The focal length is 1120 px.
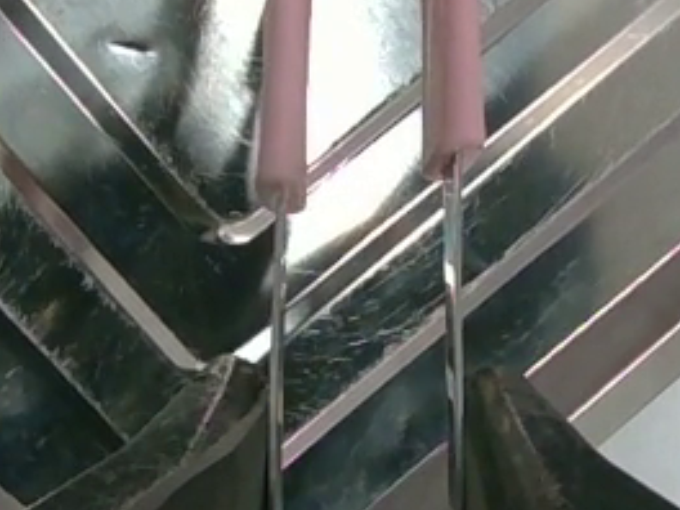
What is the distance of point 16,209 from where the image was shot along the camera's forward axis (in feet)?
0.751

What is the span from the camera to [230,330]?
0.241 meters

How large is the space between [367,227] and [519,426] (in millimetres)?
134

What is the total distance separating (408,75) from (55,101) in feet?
0.239

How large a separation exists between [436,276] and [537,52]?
54mm

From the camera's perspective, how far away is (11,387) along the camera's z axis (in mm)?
235

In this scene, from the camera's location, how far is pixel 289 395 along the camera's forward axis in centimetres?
24.7

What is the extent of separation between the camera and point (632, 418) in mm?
250

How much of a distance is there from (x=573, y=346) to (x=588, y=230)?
0.027 m

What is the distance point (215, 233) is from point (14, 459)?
64 mm

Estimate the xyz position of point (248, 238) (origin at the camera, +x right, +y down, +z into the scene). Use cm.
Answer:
(-1.9, -0.4, 23.8)

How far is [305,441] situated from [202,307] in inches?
1.47

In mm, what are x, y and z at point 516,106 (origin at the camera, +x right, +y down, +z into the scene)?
(39, -32, 243)

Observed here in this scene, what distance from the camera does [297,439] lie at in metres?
0.248

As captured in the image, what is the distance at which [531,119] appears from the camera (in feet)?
0.801

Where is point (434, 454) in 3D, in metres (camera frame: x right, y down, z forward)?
(0.021, 0.044, 0.249)

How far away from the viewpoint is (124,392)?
240 mm

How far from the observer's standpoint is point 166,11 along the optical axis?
227 mm
